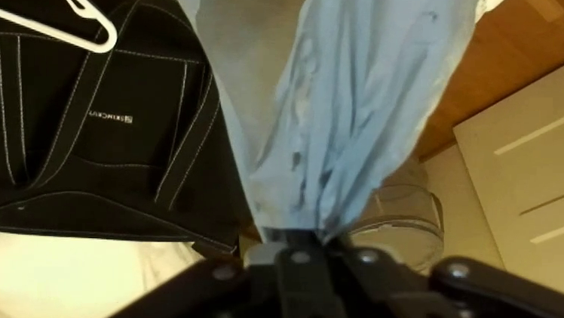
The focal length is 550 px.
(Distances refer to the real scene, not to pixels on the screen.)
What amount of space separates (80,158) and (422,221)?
1387 millimetres

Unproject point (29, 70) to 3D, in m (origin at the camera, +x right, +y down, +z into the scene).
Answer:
(-0.327, -0.115, 0.684)

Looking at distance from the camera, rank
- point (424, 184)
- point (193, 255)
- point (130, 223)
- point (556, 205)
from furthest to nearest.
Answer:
point (424, 184)
point (556, 205)
point (193, 255)
point (130, 223)

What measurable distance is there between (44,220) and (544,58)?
69.86 inches

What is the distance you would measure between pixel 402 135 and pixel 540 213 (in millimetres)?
1918

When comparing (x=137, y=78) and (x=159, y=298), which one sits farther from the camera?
(x=137, y=78)

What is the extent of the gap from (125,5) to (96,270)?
0.521 metres

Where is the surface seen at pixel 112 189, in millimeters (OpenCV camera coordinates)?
(-258, 46, 817)

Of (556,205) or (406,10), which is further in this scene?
(556,205)

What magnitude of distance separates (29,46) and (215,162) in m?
0.291

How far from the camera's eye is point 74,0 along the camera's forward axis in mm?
632

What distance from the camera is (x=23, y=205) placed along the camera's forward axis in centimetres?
77.5

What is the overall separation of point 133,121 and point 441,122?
5.526 ft

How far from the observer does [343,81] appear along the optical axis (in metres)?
0.140

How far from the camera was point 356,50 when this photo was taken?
140mm

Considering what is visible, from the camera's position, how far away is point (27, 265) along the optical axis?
927 mm

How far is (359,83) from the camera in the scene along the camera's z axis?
14.1cm

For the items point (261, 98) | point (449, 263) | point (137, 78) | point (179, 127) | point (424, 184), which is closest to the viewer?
point (449, 263)

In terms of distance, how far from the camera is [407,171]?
82.47 inches

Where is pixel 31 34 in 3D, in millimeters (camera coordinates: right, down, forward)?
(-310, -155, 653)

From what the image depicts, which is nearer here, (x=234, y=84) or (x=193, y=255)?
(x=234, y=84)

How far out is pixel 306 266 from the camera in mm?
126

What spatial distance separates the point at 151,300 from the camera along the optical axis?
108mm
